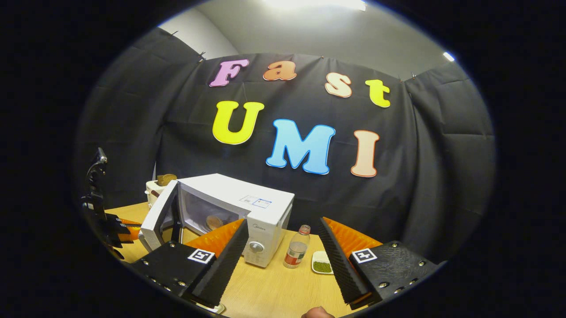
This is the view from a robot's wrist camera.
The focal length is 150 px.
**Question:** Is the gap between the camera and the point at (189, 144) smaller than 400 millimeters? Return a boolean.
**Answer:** False

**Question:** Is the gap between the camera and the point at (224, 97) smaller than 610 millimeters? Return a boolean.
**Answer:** False

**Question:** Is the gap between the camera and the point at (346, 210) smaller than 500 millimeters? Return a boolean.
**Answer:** False

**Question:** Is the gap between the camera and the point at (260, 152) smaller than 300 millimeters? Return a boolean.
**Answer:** False

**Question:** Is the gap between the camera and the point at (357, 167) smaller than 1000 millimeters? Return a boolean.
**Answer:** True

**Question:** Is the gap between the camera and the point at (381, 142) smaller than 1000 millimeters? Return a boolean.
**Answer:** True

